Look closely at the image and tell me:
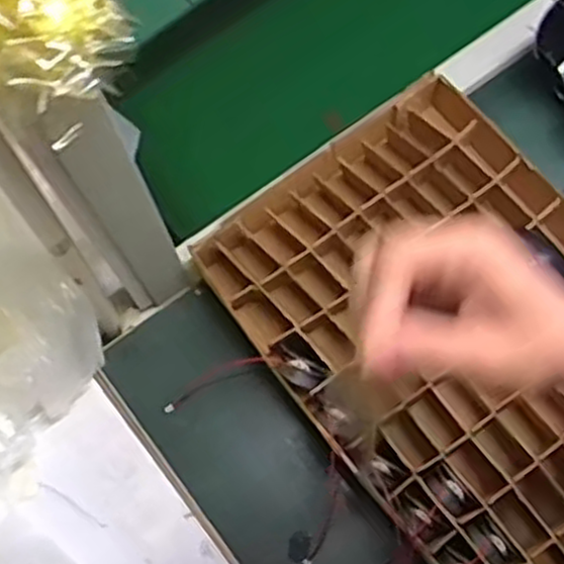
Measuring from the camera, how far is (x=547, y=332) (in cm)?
32.4

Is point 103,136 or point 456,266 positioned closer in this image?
point 456,266

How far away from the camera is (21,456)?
694 millimetres

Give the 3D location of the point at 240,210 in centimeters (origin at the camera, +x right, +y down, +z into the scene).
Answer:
(-3.8, -6.5, 72.0)

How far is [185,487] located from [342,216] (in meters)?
0.29

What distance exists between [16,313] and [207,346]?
0.578 ft

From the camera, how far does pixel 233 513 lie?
687 mm

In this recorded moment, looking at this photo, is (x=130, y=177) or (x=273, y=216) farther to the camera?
(x=273, y=216)

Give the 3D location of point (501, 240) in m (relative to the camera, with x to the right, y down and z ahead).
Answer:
(0.093, -0.018, 0.325)

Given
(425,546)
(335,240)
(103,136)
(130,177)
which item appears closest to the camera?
(103,136)

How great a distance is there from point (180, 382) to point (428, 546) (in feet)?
0.89

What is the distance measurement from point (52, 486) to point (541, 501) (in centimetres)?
43.3

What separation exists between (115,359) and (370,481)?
0.27 meters

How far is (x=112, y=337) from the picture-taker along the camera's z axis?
747mm

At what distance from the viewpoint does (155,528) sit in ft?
2.20

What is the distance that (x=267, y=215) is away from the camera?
2.371 ft

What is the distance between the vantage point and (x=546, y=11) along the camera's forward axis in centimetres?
77.0

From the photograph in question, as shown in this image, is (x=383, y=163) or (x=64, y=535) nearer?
(x=64, y=535)

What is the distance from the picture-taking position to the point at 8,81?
1.066ft

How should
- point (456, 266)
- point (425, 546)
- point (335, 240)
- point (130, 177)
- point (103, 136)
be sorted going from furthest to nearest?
point (335, 240)
point (425, 546)
point (130, 177)
point (103, 136)
point (456, 266)

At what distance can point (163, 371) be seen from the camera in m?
0.73

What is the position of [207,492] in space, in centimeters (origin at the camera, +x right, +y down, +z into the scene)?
(-6.7, 19.1, 69.2)

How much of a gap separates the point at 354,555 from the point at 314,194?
32.9cm
